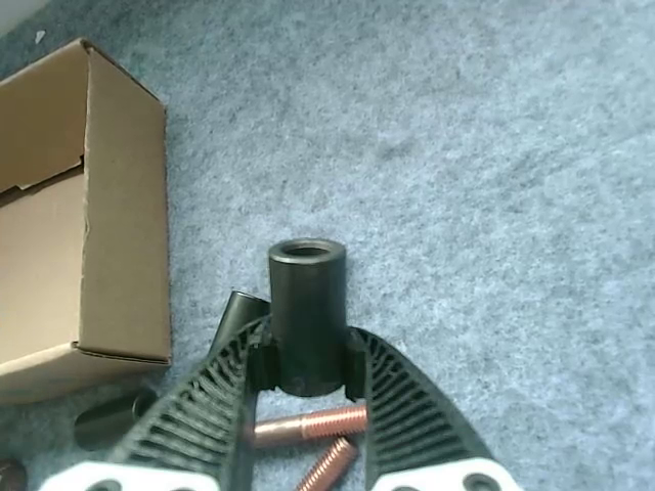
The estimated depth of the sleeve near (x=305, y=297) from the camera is 109 millimetres.
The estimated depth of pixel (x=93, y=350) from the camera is 173 millimetres.
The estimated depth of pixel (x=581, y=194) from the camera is 166 millimetres.
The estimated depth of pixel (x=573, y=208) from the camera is 166 millimetres.
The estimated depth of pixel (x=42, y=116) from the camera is 254 millimetres.
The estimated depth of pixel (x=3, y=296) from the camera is 264 millimetres.
